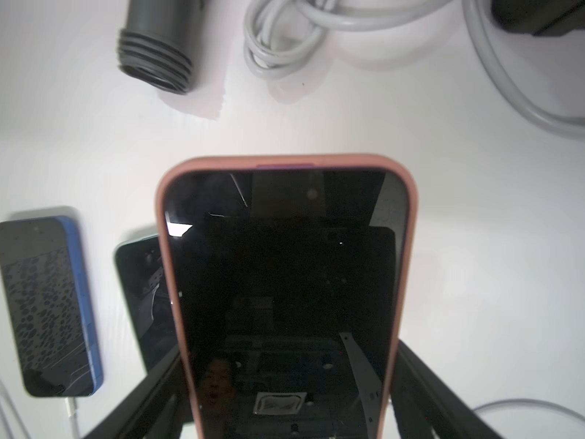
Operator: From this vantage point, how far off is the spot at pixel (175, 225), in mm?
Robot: 73
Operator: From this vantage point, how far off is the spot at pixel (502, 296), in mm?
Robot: 188
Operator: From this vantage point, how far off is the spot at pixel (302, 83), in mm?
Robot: 185
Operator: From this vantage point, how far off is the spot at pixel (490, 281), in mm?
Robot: 188
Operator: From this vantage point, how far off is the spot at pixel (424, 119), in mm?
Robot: 182
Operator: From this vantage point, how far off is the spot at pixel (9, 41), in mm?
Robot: 197
